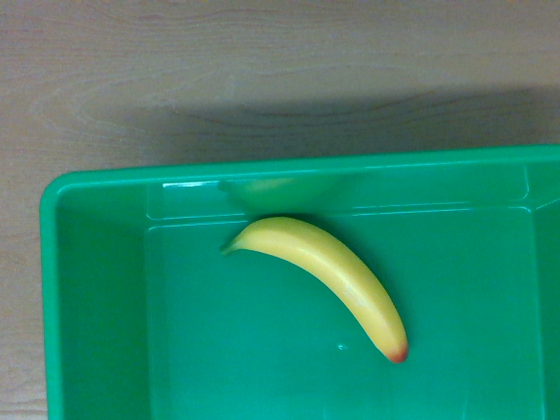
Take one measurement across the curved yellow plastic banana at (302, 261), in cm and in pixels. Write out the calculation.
Real span ~ 15.6 cm
Opposite edges: (248, 226), (403, 325)
Span in pixels = sqrt((403 - 248)**2 + (325 - 226)**2) = 184 px
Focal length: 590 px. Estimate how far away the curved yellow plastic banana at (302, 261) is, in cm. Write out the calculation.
Depth = focal length * real span / span in pixels = 590 * 15.6 / 184 = 50.0 cm
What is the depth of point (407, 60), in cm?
53.7
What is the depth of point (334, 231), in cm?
53.1
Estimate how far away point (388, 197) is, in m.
0.499
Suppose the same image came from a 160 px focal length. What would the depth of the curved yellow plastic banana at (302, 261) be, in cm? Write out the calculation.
Depth = focal length * real span / span in pixels = 160 * 15.6 / 184 = 13.6 cm
